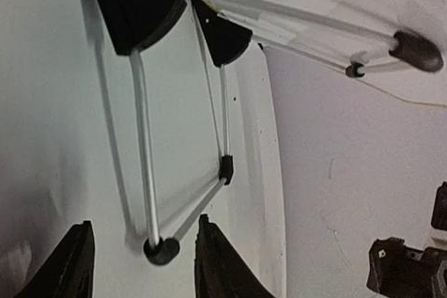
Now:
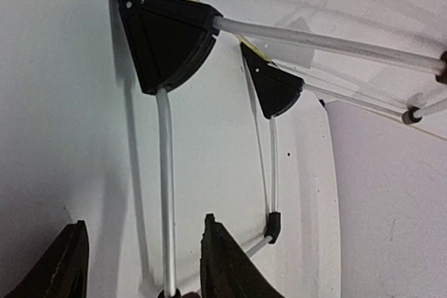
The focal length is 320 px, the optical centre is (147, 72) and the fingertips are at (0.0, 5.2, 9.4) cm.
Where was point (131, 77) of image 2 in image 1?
[100, 37]
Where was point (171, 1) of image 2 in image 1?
out of view
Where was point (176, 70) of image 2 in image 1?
[150, 33]
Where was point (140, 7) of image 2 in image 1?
out of view
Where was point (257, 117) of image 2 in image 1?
[207, 66]
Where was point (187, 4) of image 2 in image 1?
out of view
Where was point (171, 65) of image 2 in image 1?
[145, 28]
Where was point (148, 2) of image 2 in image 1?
out of view
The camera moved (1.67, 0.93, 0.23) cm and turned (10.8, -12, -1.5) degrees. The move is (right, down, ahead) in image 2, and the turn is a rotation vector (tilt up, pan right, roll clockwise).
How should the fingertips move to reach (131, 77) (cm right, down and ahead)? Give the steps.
Match in image 1: (100, 37)
Lens distortion: small
Corrected for the turn = (100, 37) rotated by (-10.8, 12, 1.5) degrees = (168, 97)
Shift in x = 168 - 131 = 37 px
Pixels from centre = 168 - 147 = 21 px
Depth = (focal length · move right - pixels from centre · move ahead) / shift = (320 · 1.67 - 21 · 0.23) / 37 = (534.4 - 4.83) / 37 = 529.57 / 37 = 14.3 cm
Right of the camera = (x - centre x) · depth / focal length = (131 - 147) · 14.3 / 320 = -0.7 cm
Down from the camera = (y - centre y) · depth / focal length = (77 - 72) · 14.3 / 320 = 0.2 cm
From the fingertips = (right, down, depth) - fingertips = (-0.7, 0.2, 14.3) - (0.0, 5.2, 9.4) = (-0.7, -5.0, 4.9) cm
Is that point where the fingertips would close? no
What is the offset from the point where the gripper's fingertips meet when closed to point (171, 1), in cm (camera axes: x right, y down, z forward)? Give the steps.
Match in image 1: out of view, so can't triangulate
Depth ≈ 13.0 cm
Right of the camera = (x - centre x) · depth / focal length = (171 - 147) · 13.0 / 320 = 1.0 cm
Down from the camera = (y - centre y) · depth / focal length = (1 - 72) · 13.0 / 320 = -2.9 cm
From the fingertips = (right, down, depth) - fingertips = (1.0, -2.9, 13.0) - (0.0, 5.2, 9.4) = (1.0, -8.1, 3.6) cm
Is that point where the fingertips would close? no
